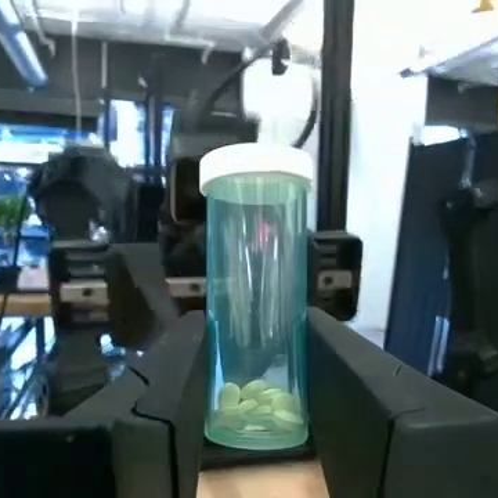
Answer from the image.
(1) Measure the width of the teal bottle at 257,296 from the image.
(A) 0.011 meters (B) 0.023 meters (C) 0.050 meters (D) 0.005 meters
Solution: B
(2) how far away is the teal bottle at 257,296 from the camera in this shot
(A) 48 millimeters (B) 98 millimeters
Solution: B
